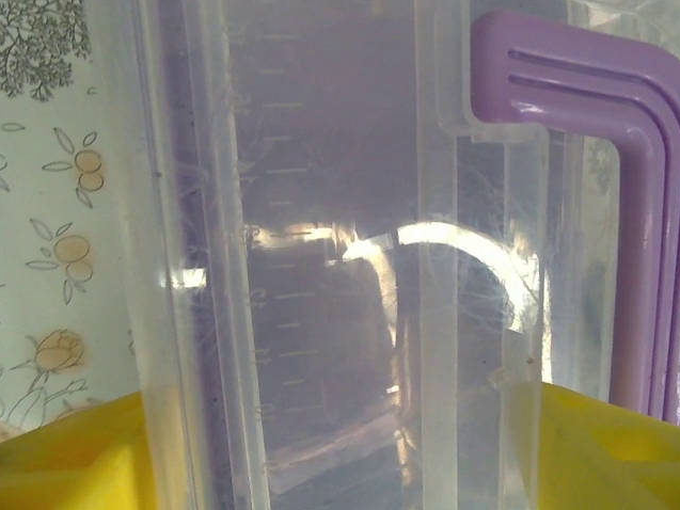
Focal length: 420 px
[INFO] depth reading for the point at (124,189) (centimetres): 17.3
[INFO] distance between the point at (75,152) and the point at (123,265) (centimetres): 4.9
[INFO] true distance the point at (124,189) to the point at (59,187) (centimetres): 2.4
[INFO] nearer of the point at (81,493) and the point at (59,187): point at (81,493)
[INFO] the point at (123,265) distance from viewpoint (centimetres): 17.9
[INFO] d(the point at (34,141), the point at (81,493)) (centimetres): 16.0
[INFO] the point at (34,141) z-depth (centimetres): 16.3
